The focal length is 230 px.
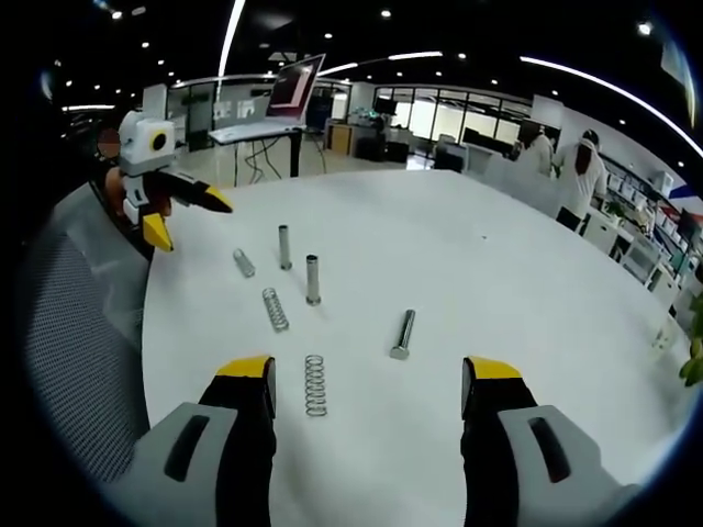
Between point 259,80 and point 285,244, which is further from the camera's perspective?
point 259,80

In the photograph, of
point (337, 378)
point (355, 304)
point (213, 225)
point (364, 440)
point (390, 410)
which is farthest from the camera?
point (213, 225)

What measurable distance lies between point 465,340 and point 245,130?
2.538ft

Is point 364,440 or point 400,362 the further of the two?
point 400,362

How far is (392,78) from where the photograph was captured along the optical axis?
15.446 feet

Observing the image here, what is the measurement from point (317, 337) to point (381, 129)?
5.20 metres

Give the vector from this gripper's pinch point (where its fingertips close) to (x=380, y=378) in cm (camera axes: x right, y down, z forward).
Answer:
(1.3, 4.0, 5.7)

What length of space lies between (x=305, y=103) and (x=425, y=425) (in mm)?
738

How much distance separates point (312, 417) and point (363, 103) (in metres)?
6.43

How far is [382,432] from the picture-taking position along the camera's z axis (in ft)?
0.46

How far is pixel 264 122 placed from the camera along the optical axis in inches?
28.13

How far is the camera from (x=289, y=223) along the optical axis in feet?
1.31

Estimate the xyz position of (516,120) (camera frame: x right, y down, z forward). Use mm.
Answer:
(3240, -2909, 3366)

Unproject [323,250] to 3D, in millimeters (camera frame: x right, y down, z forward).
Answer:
(-54, -14, 338)

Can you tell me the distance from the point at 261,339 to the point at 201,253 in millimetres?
199

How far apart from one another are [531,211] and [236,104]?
5916 millimetres

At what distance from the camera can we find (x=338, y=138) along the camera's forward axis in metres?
4.64

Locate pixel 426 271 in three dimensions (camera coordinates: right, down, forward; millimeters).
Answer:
(94, 16, 323)

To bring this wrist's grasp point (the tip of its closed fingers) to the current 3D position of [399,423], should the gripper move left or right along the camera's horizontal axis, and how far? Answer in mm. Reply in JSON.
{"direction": "right", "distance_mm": 26}

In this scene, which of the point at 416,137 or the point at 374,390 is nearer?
the point at 374,390

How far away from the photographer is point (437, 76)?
4092 mm

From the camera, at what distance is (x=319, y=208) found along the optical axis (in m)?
0.47

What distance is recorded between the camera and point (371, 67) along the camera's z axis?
453.7 cm

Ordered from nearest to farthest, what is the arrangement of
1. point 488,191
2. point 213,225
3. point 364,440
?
1. point 364,440
2. point 213,225
3. point 488,191

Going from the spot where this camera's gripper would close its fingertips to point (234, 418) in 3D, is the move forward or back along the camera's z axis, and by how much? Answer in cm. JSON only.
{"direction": "back", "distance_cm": 7.0}

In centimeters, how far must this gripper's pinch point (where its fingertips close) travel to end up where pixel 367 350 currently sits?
8.3

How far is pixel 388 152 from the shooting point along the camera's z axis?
4.55 metres
